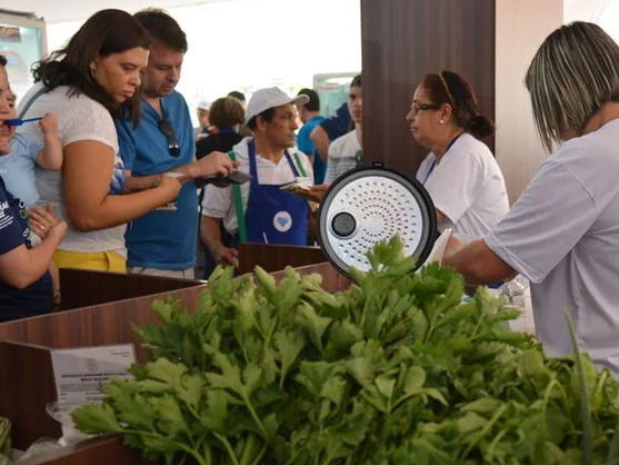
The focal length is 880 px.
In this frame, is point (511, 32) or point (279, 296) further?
point (511, 32)

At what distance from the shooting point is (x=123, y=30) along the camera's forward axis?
241 cm

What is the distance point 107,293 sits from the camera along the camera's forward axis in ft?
7.39

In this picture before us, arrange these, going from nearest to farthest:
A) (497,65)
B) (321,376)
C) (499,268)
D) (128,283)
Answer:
(321,376) < (499,268) < (128,283) < (497,65)

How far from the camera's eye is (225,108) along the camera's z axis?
5.78 m

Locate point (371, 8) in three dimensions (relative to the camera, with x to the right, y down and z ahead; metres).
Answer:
(0.25, -0.91, 3.62)

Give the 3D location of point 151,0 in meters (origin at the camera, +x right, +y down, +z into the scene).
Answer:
(-1.90, -2.79, 10.76)

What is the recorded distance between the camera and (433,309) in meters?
0.88

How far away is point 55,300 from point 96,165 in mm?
365

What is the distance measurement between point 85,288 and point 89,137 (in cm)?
39

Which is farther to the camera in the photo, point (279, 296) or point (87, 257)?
point (87, 257)

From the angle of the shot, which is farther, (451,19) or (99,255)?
(451,19)

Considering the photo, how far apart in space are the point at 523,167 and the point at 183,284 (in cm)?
208

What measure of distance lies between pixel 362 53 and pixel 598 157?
2.15m

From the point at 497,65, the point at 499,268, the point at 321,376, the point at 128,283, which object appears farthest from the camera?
the point at 497,65

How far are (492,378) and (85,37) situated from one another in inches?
73.3

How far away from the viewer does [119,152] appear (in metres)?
2.71

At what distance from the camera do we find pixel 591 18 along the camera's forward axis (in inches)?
290

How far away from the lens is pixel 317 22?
32.8 feet

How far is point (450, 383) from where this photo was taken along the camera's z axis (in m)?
0.83

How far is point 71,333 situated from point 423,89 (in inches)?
60.7

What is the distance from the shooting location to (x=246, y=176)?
9.53 feet

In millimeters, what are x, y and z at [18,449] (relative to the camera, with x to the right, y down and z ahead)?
(-483, 361, 1479)
